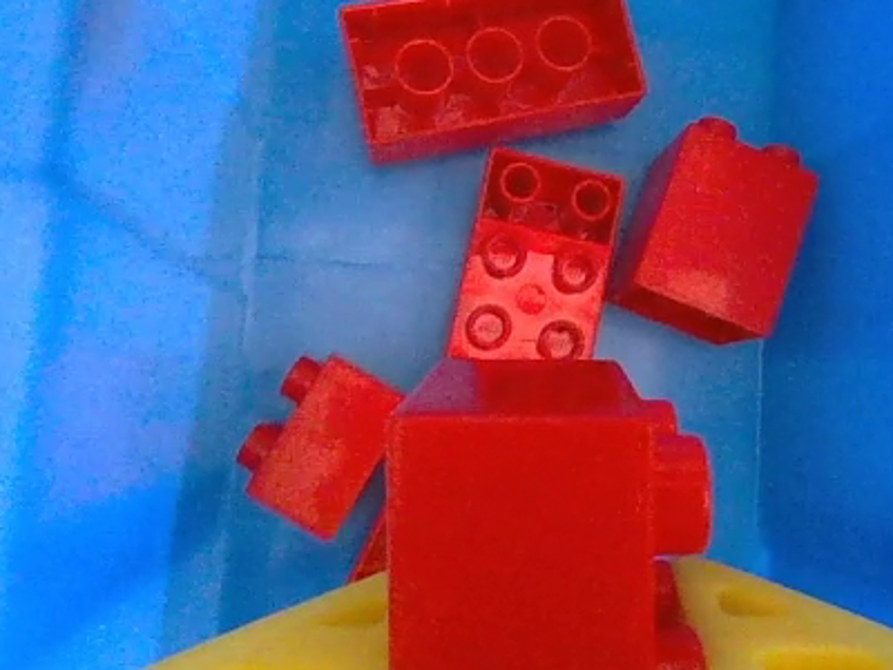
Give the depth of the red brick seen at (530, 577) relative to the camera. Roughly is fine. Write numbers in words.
sixty-two millimetres
